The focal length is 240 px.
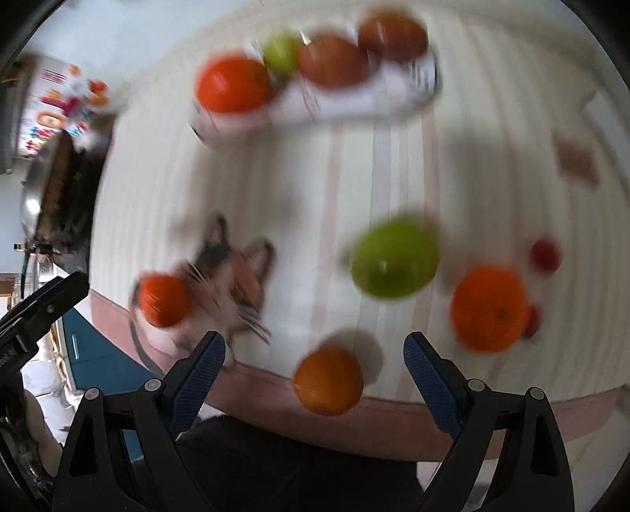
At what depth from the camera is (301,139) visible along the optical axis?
8.62 inches

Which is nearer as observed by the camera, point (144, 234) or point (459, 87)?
point (459, 87)

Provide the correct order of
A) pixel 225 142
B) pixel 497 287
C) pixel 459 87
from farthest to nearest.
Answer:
pixel 225 142
pixel 459 87
pixel 497 287

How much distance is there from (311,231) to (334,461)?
23.8 cm

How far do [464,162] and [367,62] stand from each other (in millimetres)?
126

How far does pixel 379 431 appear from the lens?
0.19 metres

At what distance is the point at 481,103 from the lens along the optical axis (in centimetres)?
15.7

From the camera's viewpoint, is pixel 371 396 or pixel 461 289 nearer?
pixel 461 289

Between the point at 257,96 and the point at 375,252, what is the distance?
0.19 meters

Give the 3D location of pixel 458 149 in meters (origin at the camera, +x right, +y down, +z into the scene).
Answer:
(0.129, -0.106, 0.170)

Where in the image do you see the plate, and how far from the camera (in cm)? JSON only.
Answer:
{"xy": [417, 91], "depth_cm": 15.8}

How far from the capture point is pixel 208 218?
256 mm

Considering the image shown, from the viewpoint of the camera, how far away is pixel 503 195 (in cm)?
15.8

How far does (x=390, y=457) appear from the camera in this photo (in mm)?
187

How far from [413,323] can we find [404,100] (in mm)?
197

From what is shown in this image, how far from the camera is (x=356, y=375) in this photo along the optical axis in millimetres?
170

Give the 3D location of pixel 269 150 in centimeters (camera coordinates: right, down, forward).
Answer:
(-4.6, -12.2, 23.0)

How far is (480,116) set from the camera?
159 millimetres
